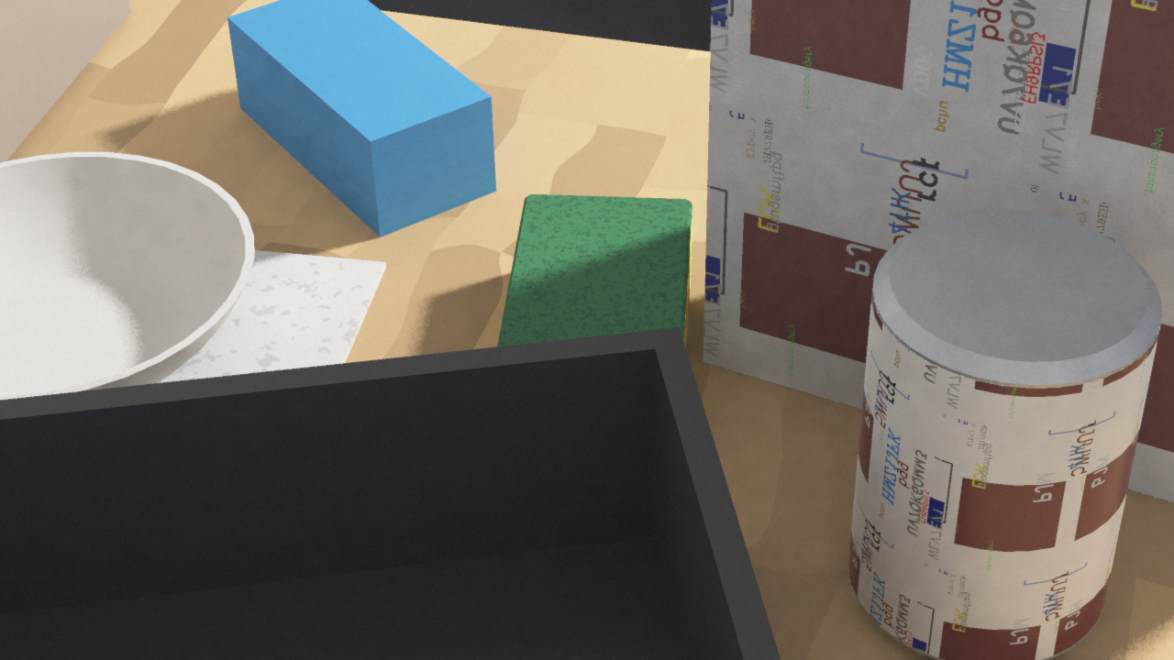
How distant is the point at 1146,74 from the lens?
53.4 cm

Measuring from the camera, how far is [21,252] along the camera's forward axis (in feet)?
2.308

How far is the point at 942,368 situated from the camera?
499mm

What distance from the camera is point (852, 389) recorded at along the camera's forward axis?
645 millimetres

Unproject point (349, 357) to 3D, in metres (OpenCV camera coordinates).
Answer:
(-0.080, 0.009, 0.675)

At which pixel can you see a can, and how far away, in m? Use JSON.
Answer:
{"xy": [998, 433], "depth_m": 0.503}

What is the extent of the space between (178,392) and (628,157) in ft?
0.889

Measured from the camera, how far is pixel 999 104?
56.0cm

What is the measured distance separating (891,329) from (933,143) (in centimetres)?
8.9

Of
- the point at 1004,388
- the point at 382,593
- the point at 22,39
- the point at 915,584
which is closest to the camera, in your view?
the point at 1004,388

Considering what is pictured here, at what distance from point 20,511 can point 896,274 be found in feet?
0.817

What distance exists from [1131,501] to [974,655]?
0.303 ft

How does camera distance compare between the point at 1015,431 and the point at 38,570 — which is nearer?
the point at 1015,431

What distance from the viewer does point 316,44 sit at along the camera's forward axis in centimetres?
75.8

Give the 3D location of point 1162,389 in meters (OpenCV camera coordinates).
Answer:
(0.169, 0.017, 0.589)

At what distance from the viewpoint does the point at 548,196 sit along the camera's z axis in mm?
693

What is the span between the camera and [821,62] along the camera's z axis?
579mm

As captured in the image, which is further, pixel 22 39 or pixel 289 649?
pixel 22 39
